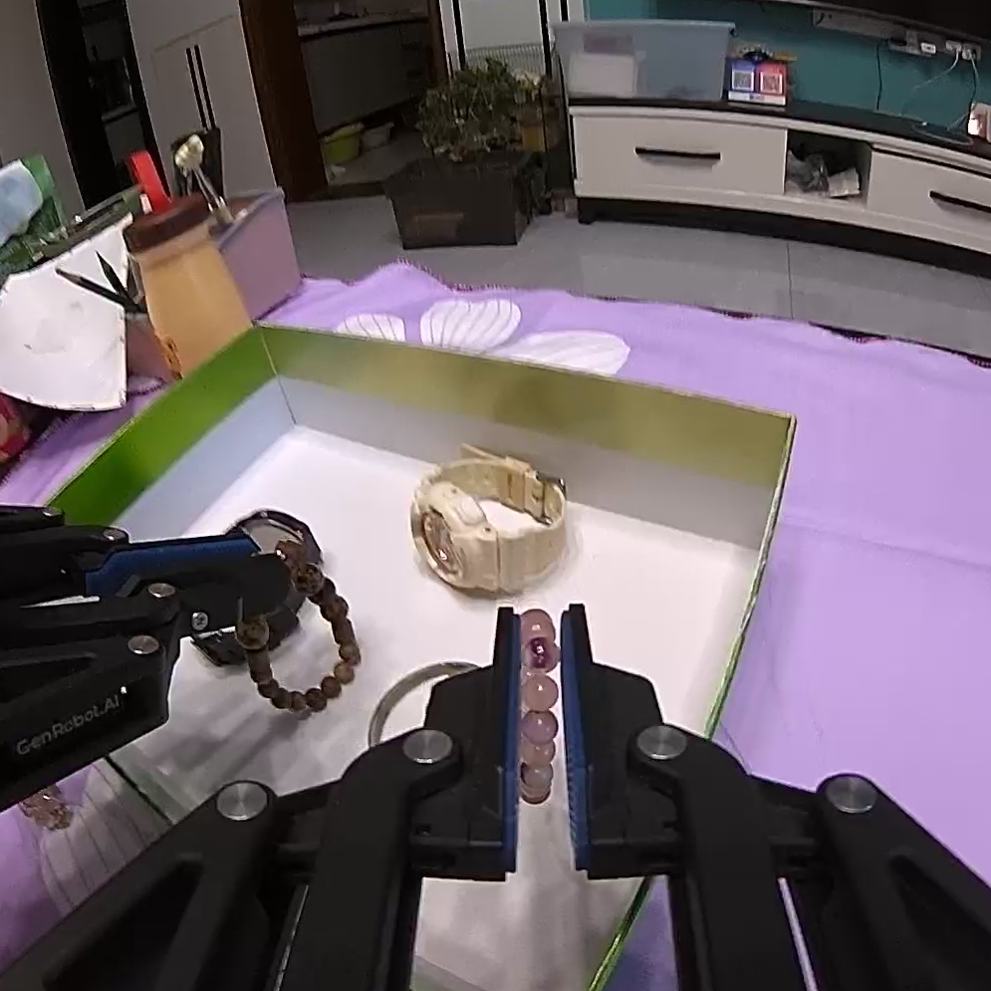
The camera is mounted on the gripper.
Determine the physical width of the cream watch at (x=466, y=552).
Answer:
Around 6.2 cm across.
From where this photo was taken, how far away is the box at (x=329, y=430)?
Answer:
Looks like 33.5 cm.
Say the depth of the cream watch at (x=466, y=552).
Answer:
Estimated at 22.8 cm.
